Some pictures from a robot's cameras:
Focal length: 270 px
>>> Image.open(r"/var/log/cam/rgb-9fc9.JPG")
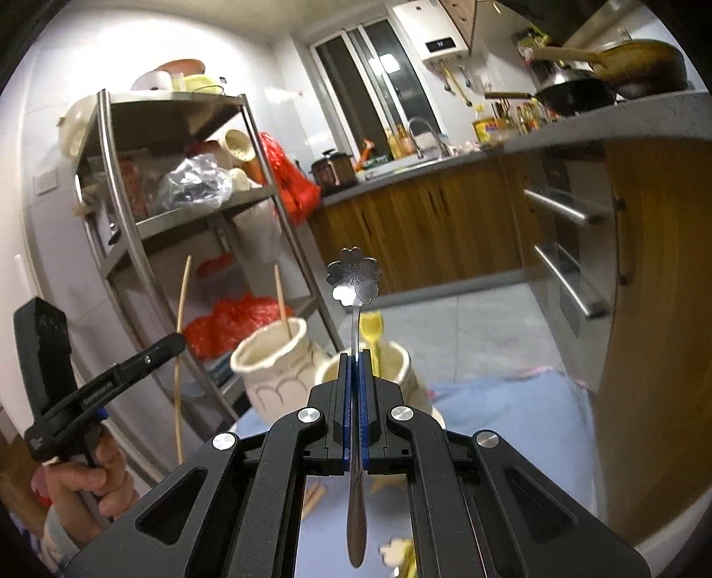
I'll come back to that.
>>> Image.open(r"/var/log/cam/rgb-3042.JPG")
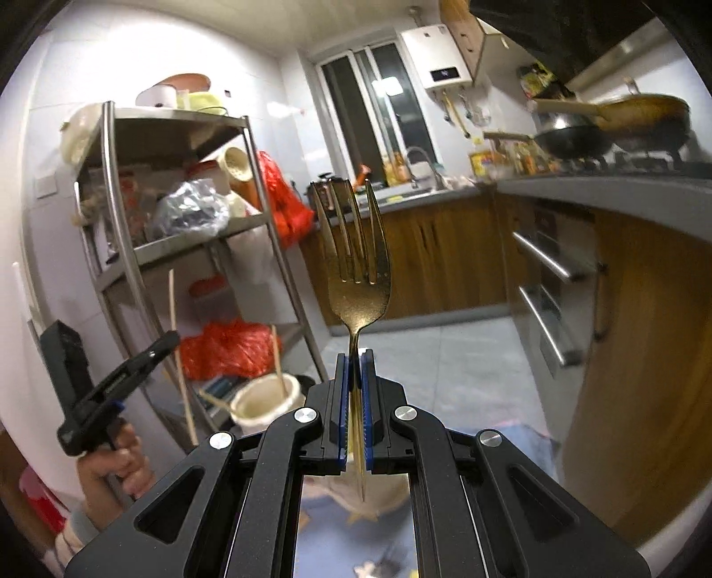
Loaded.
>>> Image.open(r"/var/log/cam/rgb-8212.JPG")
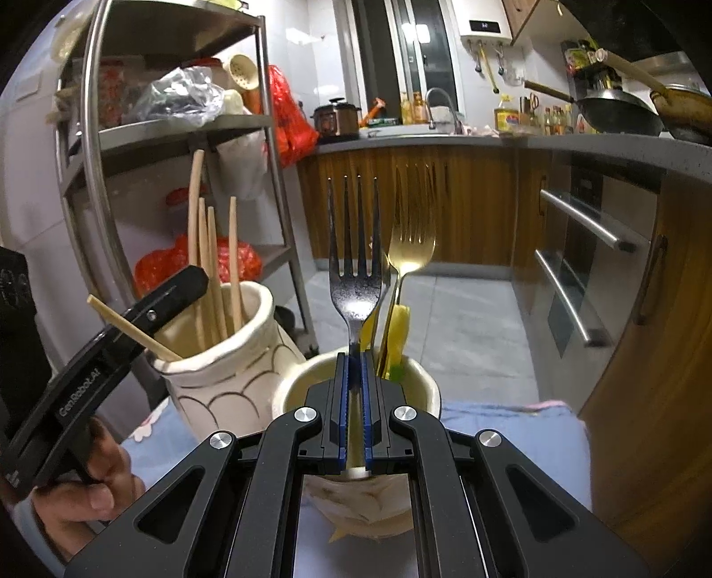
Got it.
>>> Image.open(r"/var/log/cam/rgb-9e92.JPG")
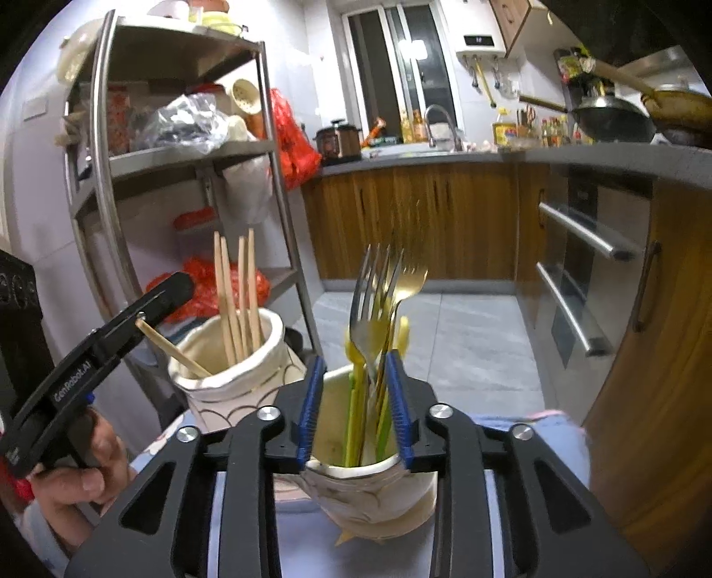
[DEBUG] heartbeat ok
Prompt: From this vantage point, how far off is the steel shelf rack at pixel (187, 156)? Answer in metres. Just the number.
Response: 0.446

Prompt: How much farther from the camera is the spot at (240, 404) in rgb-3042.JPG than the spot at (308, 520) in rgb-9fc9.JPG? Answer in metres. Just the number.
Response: 0.070

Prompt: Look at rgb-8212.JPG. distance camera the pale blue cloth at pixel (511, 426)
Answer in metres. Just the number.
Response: 0.197

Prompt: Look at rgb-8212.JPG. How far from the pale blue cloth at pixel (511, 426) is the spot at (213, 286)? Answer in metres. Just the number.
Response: 0.265

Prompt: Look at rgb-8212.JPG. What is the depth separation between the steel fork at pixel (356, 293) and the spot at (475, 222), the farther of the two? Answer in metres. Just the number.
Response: 1.175

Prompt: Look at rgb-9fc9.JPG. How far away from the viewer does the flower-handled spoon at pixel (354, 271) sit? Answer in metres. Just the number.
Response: 0.141

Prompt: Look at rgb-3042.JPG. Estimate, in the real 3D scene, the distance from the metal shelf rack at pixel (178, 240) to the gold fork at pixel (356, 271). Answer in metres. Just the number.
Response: 0.602

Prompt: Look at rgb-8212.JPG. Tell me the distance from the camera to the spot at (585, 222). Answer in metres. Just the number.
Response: 0.405

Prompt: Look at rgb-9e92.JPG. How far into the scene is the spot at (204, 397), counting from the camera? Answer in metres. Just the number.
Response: 0.125

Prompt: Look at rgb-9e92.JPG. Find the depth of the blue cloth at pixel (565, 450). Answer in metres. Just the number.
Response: 0.169

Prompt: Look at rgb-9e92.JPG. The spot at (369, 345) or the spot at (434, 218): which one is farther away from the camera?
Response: spot at (434, 218)

